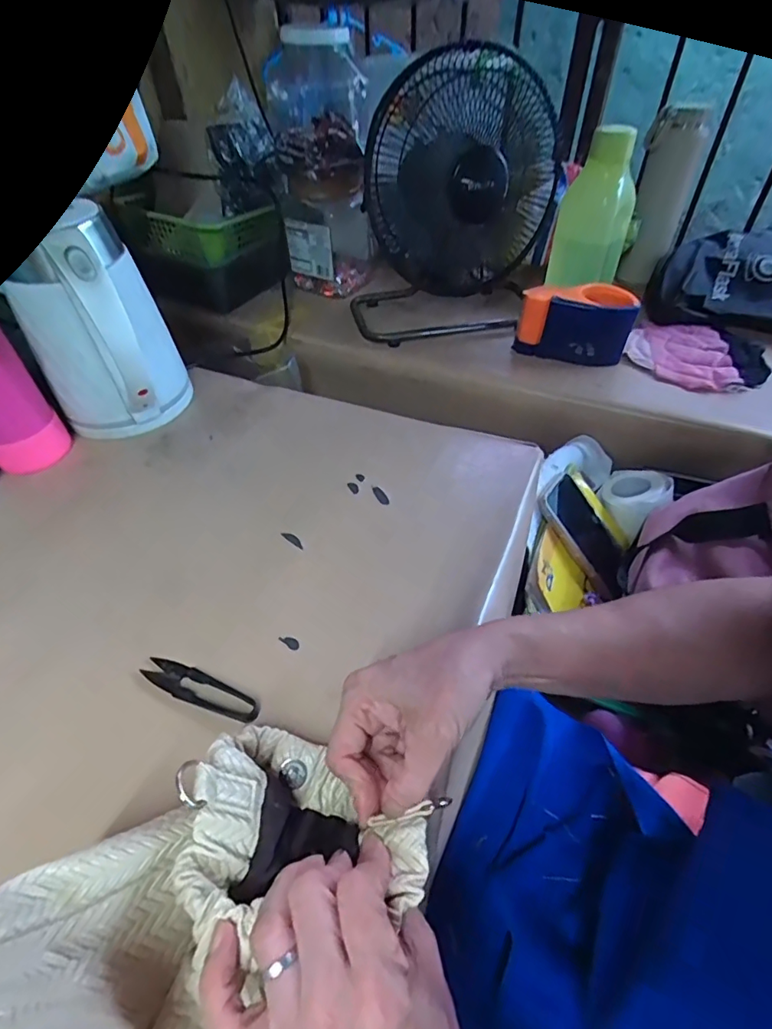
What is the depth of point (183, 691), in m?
0.374
